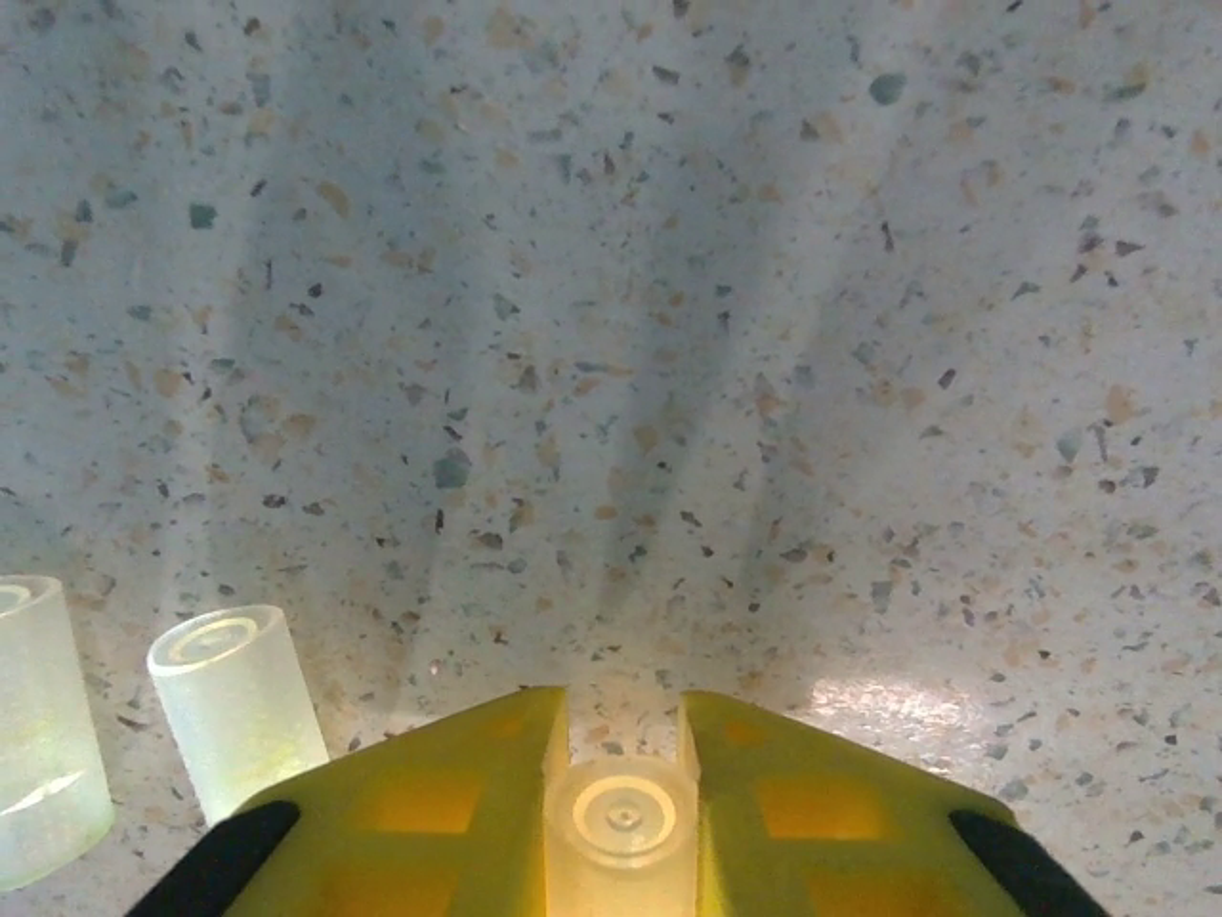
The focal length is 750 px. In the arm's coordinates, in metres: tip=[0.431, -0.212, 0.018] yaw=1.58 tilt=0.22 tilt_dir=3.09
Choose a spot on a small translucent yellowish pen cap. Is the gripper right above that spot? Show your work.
Small translucent yellowish pen cap: at (621, 828)
Spot straight below the gripper: (620, 711)
Error right in the image ≈ 0.000 m
Error up in the image ≈ -0.007 m
Image right, in the arm's axes = (cos(yaw), sin(yaw)) = (cos(1.58), sin(1.58)) = (-0.009, 1.000)
Image up, in the arm's axes = (-sin(yaw), cos(yaw)) = (-1.000, -0.009)
Move = error right × image right + error up × image up = 0.000 × (-0.009, 1.000) + (-0.007) × (-1.000, -0.009) = (0.007, 0.000) m
Target = tip + move = (0.431, -0.212) + (0.007, 0.000) = (0.438, -0.212) m
Length of the move = √(0.007² + 0.000²) = 0.007 m
Lined up (within 0.02 m)? 0.007 < 0.02, so yes
